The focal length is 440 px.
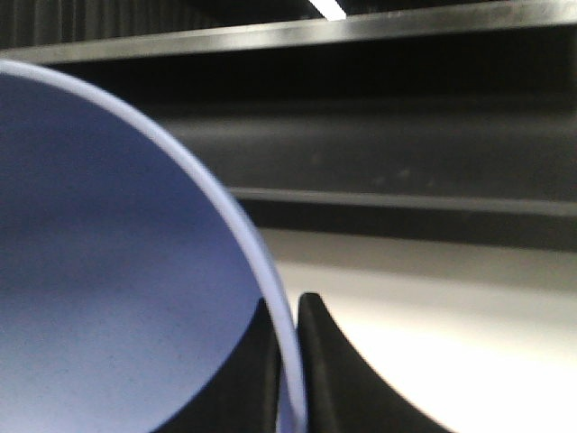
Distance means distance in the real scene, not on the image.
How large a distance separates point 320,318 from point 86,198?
0.302 feet

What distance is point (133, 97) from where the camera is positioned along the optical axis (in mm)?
394

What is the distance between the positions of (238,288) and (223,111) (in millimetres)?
266

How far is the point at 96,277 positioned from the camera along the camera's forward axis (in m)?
0.154

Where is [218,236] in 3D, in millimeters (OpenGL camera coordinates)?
(-22, -9, -135)

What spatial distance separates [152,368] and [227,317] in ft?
0.111

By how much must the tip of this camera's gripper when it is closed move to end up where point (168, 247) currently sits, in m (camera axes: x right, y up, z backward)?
(-0.041, 0.018, -0.028)

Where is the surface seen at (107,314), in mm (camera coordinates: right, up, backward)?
(-64, -37, -155)

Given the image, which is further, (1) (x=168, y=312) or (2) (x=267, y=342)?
(1) (x=168, y=312)

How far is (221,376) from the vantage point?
0.077 meters

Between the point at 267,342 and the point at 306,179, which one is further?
the point at 306,179

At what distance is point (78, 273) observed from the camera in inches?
6.09

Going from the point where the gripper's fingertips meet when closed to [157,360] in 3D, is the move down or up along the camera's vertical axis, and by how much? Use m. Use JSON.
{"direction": "down", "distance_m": 0.020}

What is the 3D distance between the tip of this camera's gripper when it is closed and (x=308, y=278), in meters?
0.246

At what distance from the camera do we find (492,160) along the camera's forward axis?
0.294 meters

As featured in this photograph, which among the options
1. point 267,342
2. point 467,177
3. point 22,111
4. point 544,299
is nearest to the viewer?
point 267,342

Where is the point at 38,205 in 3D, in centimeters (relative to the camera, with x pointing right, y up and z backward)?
(-8.4, 0.1, -14.7)

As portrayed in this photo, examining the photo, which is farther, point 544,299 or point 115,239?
point 544,299

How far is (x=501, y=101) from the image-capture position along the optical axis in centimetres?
30.0

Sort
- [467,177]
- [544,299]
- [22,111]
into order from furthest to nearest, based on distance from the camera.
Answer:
[544,299] > [467,177] > [22,111]

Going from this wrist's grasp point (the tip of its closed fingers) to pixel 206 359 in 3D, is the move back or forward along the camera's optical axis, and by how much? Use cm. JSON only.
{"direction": "forward", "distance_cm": 3.1}

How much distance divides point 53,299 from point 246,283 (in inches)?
2.85

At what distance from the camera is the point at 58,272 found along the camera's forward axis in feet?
0.508

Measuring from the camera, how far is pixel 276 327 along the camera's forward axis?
3.58 inches

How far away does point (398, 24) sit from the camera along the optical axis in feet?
0.844

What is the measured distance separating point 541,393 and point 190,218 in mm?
297
